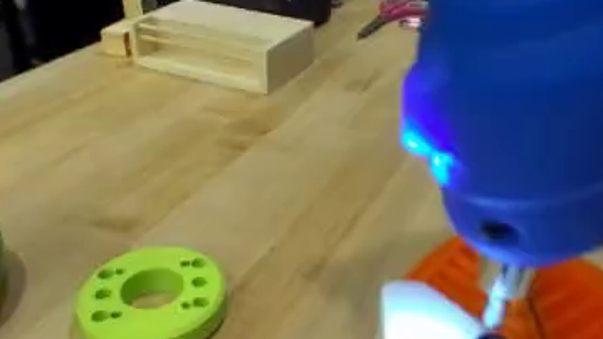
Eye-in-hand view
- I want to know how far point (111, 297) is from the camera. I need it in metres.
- 0.376 metres.
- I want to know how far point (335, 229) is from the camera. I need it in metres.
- 0.469 metres.
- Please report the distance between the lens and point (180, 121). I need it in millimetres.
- 624 millimetres.
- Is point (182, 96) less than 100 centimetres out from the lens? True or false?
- True.
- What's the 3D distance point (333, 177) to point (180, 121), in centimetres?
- 18.1 centimetres.
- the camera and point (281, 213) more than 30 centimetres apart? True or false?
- True.
